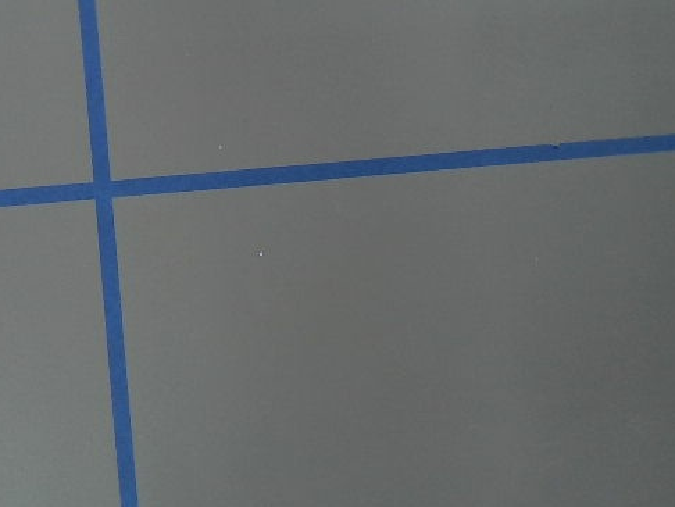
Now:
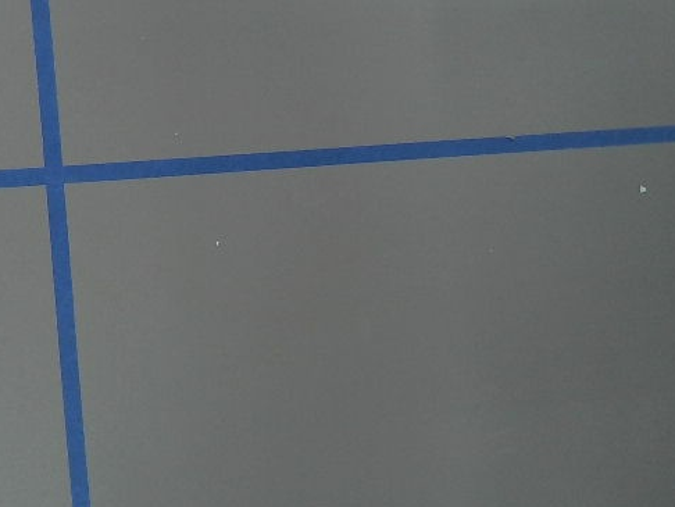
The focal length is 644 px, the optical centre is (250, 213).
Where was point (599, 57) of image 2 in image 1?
[645, 63]
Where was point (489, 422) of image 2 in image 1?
[538, 434]
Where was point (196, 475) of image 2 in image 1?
[243, 484]
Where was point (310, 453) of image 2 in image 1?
[356, 463]
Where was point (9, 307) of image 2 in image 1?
[60, 318]
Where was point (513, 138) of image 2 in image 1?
[557, 145]
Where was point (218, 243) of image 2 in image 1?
[262, 254]
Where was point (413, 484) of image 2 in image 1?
[461, 496]
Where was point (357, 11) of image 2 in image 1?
[397, 23]
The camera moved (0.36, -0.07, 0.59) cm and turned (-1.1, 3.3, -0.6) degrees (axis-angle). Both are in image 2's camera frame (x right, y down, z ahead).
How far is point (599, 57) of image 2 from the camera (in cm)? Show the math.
In image 1: (645, 63)
Lens distortion: small
Without the rotation = (645, 63) rotated by (1.1, -3.3, 0.6) degrees = (599, 59)
Disparity in y = 59 − 57 = 2 px, too small to triangulate
Depth by eye ≈ 39.0 cm
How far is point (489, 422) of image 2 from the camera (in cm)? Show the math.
In image 1: (538, 434)
Lens distortion: small
Without the rotation = (538, 434) rotated by (1.1, -3.3, 0.6) degrees = (491, 418)
Disparity in y = 418 − 422 = -4 px, too small to triangulate
Depth by eye ≈ 39.4 cm
